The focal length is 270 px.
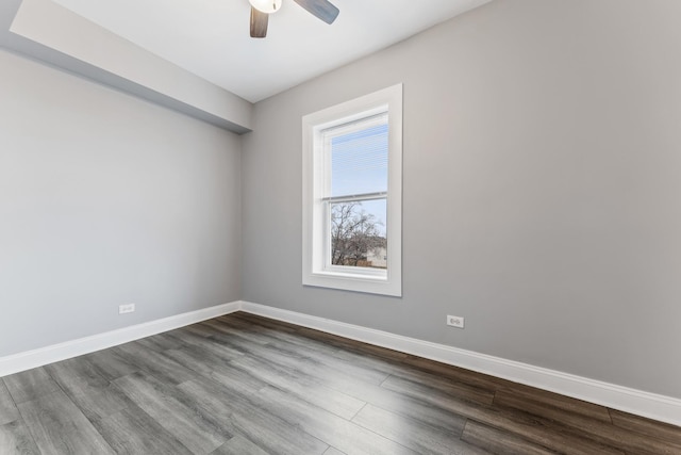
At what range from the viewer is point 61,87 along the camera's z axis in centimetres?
233

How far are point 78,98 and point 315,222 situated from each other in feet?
8.14

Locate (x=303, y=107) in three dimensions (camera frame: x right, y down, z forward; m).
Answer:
(-0.44, -1.44, 3.20)

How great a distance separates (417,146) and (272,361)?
2281 millimetres

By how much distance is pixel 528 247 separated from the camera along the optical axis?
1945 millimetres

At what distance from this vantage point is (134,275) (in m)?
2.78

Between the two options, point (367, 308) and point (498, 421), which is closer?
point (498, 421)

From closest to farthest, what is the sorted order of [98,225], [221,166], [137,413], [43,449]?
[43,449] → [137,413] → [98,225] → [221,166]

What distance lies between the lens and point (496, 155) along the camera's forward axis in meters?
2.07

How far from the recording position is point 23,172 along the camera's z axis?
2.15 meters

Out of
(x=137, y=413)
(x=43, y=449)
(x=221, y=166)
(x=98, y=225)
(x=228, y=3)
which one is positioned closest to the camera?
(x=43, y=449)

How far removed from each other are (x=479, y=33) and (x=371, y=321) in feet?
8.76

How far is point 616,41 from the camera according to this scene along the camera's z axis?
5.49 ft

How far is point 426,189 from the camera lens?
2.38 metres

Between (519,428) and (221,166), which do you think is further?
(221,166)

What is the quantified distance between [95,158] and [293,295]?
2.41m

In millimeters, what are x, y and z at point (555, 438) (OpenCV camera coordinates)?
(1144, 1118, 1414)

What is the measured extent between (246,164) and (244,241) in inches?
43.0

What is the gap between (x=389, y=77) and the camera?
2.57 m

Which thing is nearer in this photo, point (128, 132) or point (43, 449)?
point (43, 449)

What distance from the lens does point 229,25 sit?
232 centimetres

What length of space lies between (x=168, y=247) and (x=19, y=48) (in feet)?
6.49

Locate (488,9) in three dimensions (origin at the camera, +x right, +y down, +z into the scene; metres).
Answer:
(1.16, -1.71, 2.08)
